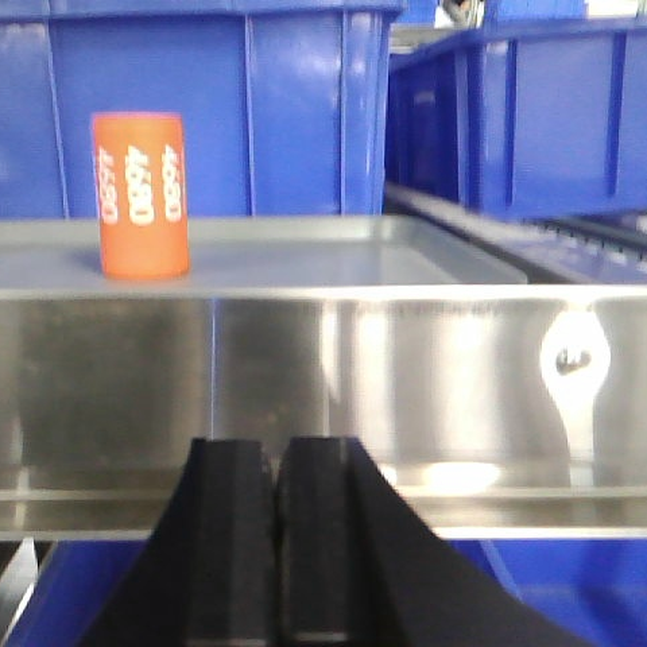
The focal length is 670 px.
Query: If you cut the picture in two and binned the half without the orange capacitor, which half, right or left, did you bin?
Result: right
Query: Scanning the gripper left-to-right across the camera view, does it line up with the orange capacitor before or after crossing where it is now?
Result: before
